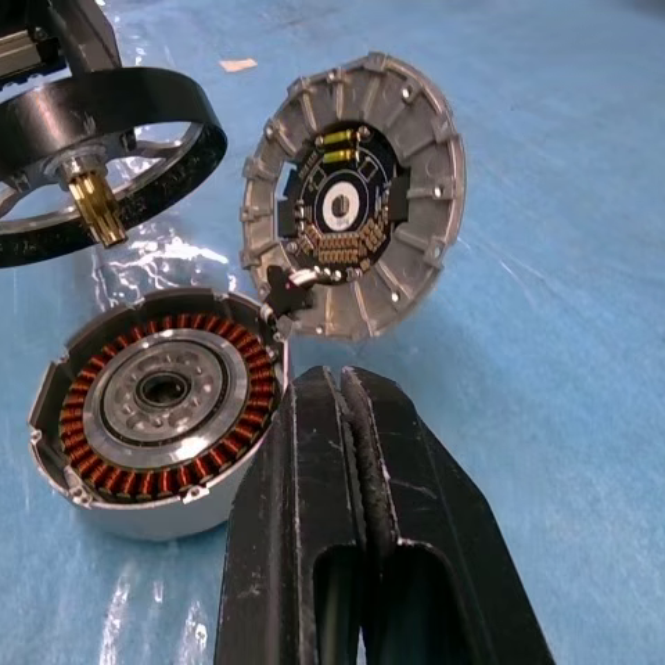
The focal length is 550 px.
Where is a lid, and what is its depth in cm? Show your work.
Position in the image: (345, 245)
Edges: (344, 338), (362, 59)
Size in the image = √((362 - 344)² + (338 - 59)²) = 280 px
Real size ≈ 8.6 cm
Depth = focal length × real size / size in the image = 550 × 8.6 / 280 = 16.9 cm
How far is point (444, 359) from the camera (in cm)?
21.3
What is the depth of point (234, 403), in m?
0.181
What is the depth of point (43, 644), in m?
0.163
